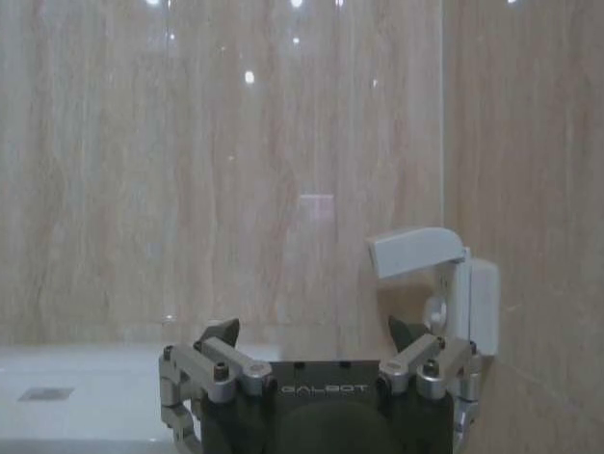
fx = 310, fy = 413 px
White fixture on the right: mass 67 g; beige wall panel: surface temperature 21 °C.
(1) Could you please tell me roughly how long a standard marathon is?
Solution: About 42.2 kilometres
(2) Can you tell how far the point at (152, 330) is from the camera? Answer in cm. Return JSON.
Solution: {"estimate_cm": 51.1}
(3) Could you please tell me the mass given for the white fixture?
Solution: The white fixture's mass is given as 67 g.
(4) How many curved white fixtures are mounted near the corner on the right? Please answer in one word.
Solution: One
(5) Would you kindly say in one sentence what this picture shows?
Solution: It shows a robot gripper in front of shiny beige stone-like walls, with a white fixture on the right and a white surface at the lower left.
(6) How far is the point at (263, 140) beyond the spot at (416, 252) as seen from the camera? Answer in cm. Return JSON.
Solution: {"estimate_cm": 11.9}
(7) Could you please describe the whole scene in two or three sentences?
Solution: The view shows glossy beige walls with a vertical, stone-like grain, meeting at a corner on the right where a white fixture with a curved arm is mounted. A smooth white surface with a small grey patch sits at the lower left. A dark gripper with silver jointed fingers fills the bottom centre, and small bright reflections dot the wall.
